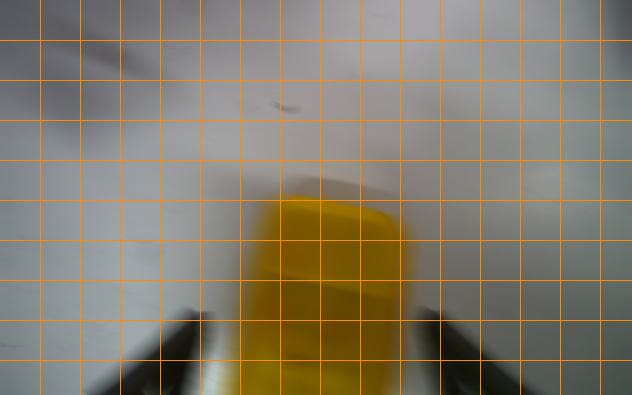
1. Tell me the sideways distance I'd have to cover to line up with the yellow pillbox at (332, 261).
Right 0.3 inches
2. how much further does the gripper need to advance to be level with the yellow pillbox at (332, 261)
Roughly 0.7 inches
